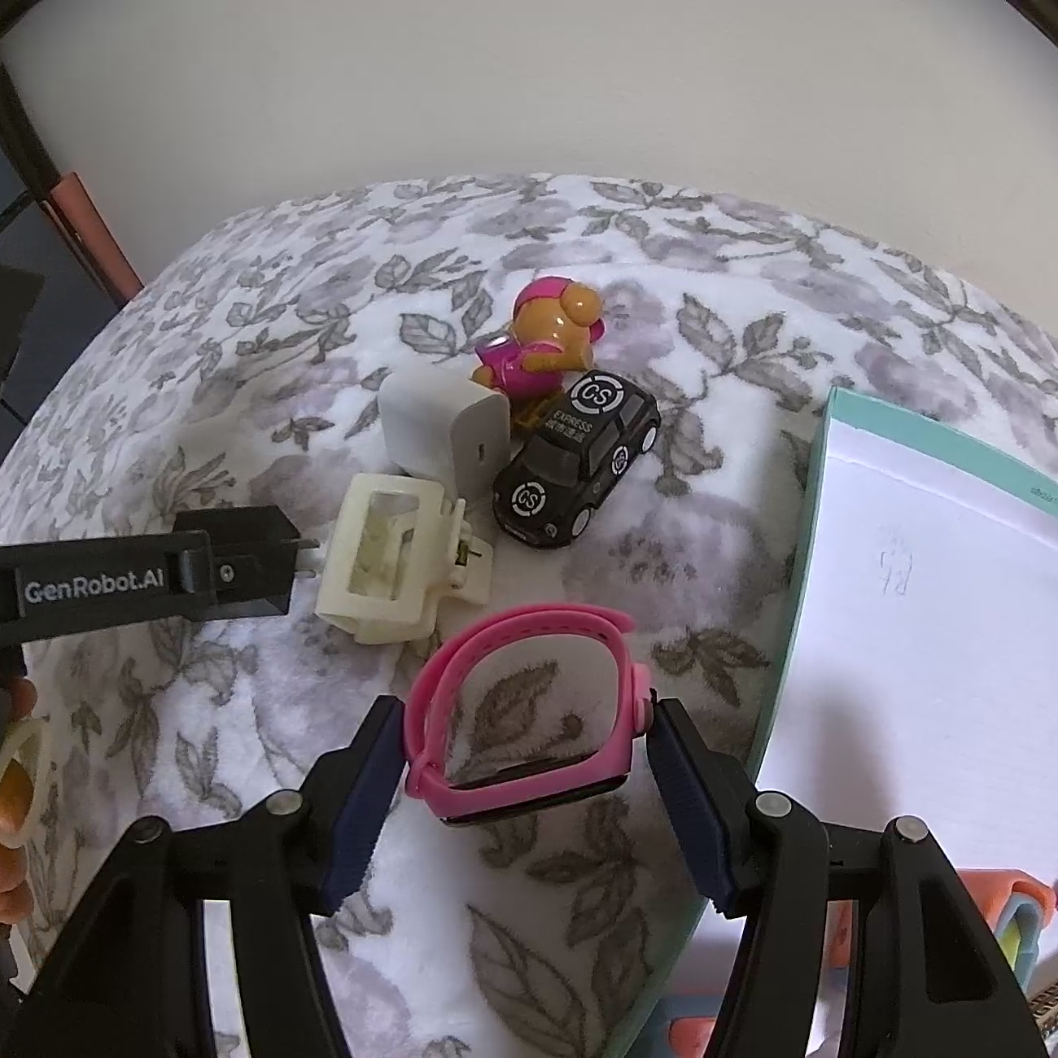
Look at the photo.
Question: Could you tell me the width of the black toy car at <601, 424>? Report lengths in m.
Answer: Something like 0.033 m.

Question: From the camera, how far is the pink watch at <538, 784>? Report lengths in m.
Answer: Depth: 0.104 m.

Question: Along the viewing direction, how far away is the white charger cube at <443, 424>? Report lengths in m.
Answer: I'd say 0.150 m.

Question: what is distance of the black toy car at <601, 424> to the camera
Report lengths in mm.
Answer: I'd estimate 155 mm.

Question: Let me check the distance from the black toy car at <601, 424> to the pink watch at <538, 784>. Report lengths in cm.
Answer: Estimated: 11.0 cm.

